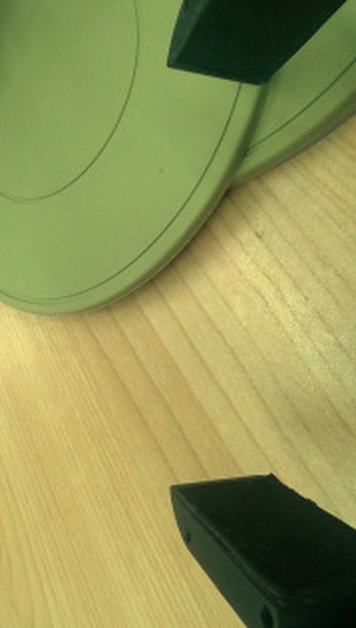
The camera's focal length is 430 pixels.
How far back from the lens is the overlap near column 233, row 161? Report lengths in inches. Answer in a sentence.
It's roughly 4.5 inches from the lens.
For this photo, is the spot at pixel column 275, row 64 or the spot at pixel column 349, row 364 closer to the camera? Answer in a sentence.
The spot at pixel column 275, row 64 is nearer the lens.
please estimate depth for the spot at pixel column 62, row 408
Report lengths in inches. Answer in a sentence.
I'd say 6.4 inches.
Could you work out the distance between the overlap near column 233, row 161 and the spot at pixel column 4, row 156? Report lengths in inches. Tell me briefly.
approx 3.5 inches
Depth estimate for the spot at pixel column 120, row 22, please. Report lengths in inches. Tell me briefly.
Roughly 5.1 inches.
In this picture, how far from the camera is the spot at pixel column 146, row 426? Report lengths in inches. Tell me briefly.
Roughly 5.7 inches.
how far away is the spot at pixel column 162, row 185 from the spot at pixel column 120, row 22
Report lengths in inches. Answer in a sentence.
That's roughly 2.1 inches.
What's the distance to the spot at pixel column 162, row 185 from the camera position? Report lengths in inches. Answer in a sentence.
It's about 4.9 inches away.
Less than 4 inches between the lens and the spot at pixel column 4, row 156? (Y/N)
N
